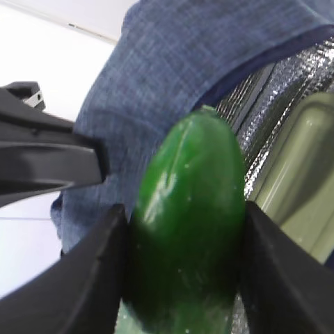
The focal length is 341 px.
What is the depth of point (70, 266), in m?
0.079
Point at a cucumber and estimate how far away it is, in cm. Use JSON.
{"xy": [187, 208], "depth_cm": 9.4}
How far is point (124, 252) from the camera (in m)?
0.105
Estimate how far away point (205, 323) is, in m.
0.097
